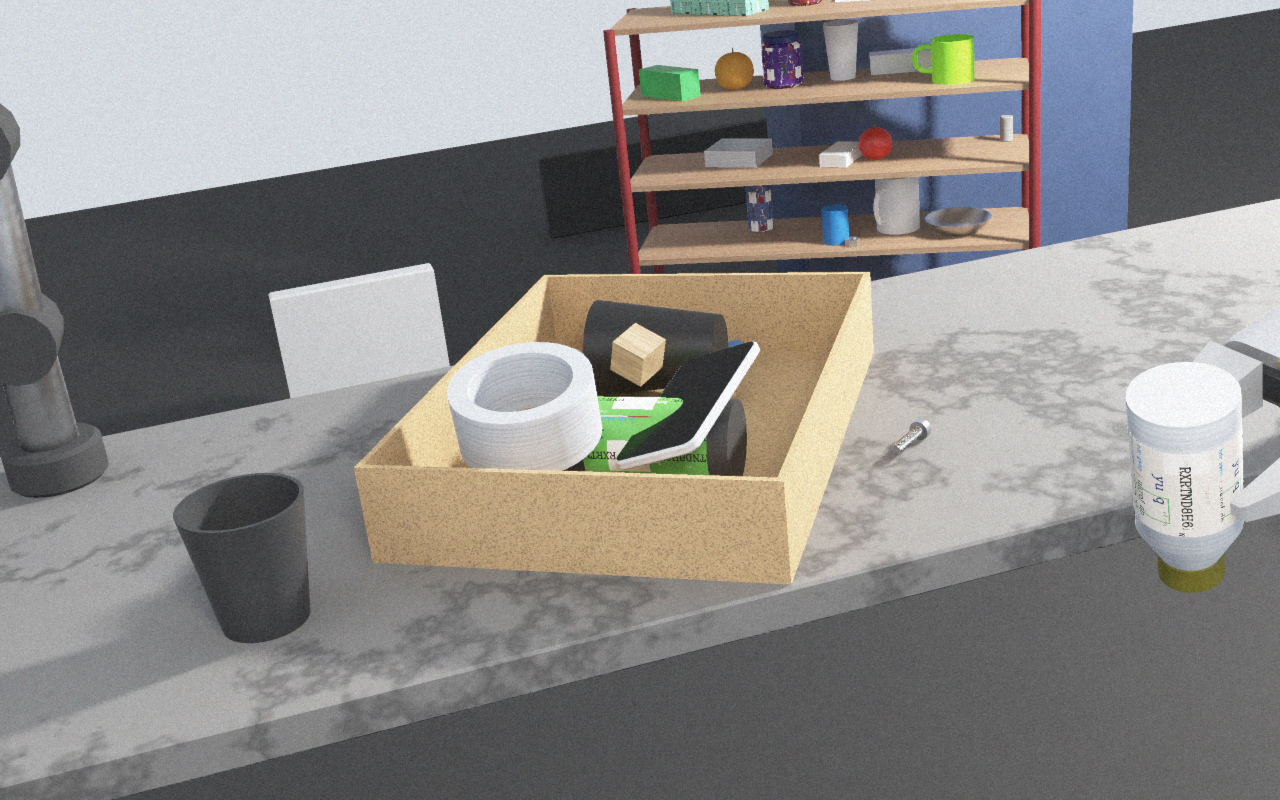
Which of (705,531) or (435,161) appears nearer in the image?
(705,531)

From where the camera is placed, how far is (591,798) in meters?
1.930

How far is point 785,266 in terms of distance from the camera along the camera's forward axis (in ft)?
10.928

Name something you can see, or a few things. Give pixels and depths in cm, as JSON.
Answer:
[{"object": "block", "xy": [637, 354], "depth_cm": 117.2}, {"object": "bolt", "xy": [915, 433], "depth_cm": 112.6}]

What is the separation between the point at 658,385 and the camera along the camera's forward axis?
1.237 metres

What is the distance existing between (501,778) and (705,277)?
943 millimetres

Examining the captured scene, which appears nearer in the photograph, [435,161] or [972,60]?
[972,60]

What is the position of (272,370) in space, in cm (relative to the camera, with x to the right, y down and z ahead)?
(-87.4, -7.0, 352.1)

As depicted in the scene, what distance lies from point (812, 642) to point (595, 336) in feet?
3.641

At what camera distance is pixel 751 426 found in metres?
1.185

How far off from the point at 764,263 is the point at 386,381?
2.592 metres

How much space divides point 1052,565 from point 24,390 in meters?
1.651

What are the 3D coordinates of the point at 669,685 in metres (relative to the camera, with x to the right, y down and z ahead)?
(0.043, 0.414, 2.148)

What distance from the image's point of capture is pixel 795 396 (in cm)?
123.1

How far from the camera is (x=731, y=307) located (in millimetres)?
1324

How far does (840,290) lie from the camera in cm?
128.9

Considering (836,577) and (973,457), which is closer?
(836,577)

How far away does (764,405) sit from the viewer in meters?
1.220
